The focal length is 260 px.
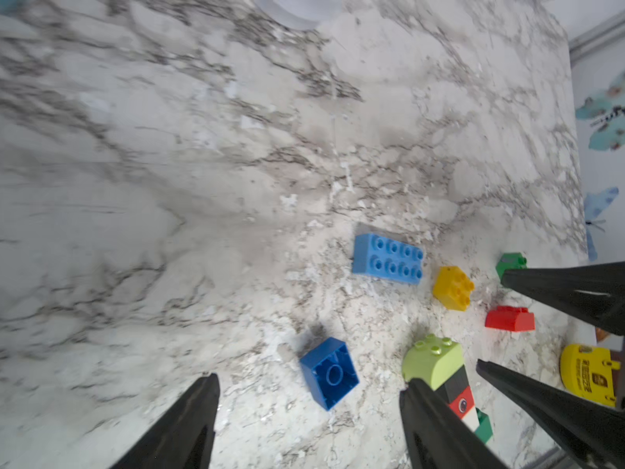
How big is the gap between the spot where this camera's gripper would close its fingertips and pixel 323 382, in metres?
0.103

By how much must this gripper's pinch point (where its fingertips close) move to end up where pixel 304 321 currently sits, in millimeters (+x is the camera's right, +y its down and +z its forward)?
(-4, 11, 109)

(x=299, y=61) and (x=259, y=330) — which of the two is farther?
(x=299, y=61)

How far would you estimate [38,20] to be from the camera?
0.463 ft

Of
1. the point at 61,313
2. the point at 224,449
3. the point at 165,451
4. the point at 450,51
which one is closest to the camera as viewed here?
the point at 165,451

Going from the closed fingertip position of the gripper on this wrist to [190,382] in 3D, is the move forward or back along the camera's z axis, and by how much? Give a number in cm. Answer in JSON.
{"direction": "forward", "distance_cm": 6.5}

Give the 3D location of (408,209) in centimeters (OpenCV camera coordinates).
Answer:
(9.9, -2.4, 27.5)

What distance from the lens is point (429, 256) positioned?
0.285 m

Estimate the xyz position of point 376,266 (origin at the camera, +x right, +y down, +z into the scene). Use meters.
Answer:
(0.053, 0.025, 0.220)

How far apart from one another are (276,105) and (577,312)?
0.247m

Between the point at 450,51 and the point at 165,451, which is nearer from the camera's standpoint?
the point at 165,451

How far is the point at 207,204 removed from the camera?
175 mm

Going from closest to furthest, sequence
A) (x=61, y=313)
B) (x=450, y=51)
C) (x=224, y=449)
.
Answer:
(x=61, y=313)
(x=224, y=449)
(x=450, y=51)

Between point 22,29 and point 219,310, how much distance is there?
0.178m

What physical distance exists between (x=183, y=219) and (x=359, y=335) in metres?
0.165

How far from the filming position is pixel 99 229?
0.145 meters

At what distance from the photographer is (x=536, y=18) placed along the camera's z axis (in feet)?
1.684

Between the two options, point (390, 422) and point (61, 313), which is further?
point (390, 422)

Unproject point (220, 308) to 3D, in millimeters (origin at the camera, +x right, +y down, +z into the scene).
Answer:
(-61, 46, 173)

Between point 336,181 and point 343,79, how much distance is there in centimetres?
9.4

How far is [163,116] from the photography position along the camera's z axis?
16.7 centimetres

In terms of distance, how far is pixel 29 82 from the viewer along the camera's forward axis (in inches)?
5.38

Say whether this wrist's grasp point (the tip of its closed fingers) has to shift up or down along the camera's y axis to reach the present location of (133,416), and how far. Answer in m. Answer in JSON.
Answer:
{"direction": "down", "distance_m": 0.044}

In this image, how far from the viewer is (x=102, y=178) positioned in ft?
0.486

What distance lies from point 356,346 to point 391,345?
0.041 metres

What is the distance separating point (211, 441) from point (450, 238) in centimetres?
30.0

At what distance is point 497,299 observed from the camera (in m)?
0.344
